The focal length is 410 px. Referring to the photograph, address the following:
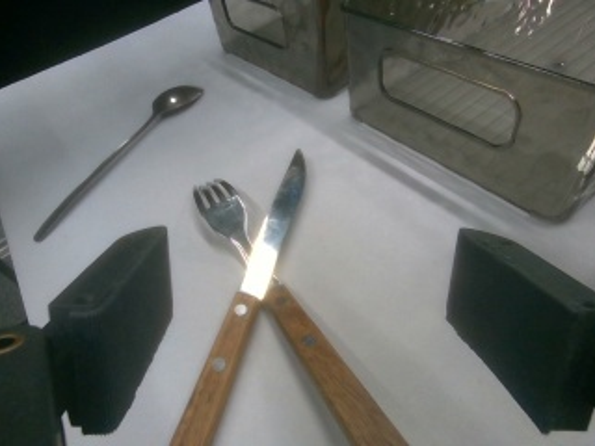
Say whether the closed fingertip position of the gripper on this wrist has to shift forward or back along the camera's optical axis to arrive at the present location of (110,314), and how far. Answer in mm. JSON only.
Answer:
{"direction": "back", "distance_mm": 46}

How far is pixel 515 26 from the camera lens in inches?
13.09

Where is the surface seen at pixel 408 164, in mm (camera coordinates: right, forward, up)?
(67, 252, 36)

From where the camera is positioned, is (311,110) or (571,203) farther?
(311,110)

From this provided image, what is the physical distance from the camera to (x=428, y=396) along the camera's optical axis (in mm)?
165

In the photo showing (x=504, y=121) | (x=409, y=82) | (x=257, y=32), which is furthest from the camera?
(x=257, y=32)

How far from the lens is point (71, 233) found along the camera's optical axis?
25.4 centimetres

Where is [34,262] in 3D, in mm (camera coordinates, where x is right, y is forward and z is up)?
(-165, 242, -25)

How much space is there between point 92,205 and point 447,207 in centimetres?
22.7

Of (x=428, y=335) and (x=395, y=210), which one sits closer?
(x=428, y=335)

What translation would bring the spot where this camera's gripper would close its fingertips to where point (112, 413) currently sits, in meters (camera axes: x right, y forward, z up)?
(-0.034, -0.045, -0.027)

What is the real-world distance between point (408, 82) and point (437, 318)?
0.187 m

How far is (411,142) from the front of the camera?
0.252 metres

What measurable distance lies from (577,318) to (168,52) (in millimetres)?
422

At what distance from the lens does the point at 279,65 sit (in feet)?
1.067

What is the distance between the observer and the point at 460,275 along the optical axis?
0.096 meters

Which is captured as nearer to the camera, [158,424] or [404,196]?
[158,424]

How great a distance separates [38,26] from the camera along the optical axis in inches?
37.99

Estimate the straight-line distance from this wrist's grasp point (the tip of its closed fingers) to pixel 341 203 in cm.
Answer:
13.0

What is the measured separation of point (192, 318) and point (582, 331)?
0.171 m

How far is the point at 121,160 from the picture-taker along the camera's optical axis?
0.975ft

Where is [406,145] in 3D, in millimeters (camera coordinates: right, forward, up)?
(68, 259, 49)

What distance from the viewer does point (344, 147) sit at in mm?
271

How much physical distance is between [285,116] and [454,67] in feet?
0.448

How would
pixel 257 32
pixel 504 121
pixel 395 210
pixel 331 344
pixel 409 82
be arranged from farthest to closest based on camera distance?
pixel 257 32 > pixel 409 82 > pixel 504 121 > pixel 395 210 > pixel 331 344

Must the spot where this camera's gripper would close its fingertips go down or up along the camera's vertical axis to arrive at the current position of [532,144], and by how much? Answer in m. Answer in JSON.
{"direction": "up", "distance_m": 0.042}

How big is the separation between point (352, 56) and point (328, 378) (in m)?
0.188
